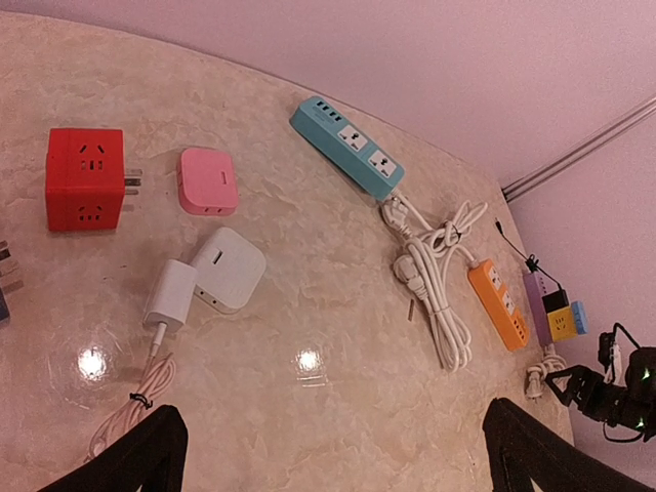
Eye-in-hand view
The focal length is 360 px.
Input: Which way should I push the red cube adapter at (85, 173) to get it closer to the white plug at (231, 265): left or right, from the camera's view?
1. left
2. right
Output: 2.
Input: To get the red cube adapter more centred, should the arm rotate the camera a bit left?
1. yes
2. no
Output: 1.
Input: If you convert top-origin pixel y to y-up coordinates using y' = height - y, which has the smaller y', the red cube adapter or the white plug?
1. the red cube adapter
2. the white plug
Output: 2.
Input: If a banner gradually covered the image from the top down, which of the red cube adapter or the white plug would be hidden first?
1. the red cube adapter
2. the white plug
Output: 1.
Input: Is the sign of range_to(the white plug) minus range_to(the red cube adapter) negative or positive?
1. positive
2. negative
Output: 1.
